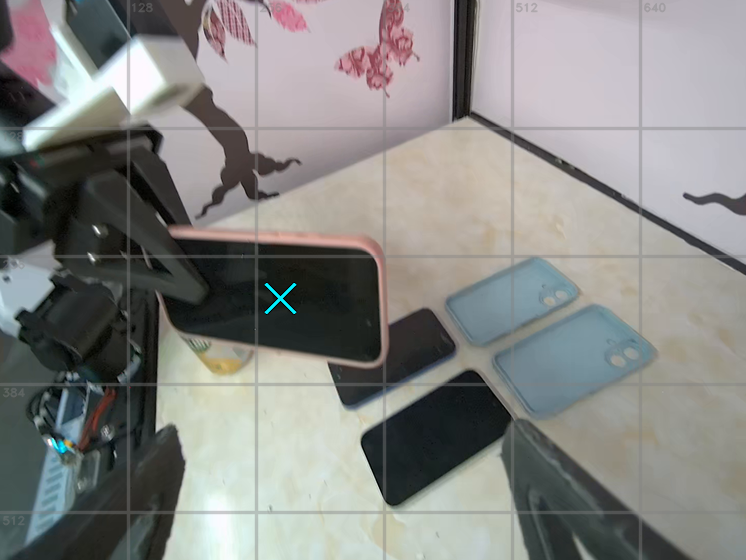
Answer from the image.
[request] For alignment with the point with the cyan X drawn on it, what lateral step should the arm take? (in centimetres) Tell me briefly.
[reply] Best guess: 3.3 cm left.
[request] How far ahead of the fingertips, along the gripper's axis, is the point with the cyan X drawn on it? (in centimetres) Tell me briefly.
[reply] About 10.0 cm.
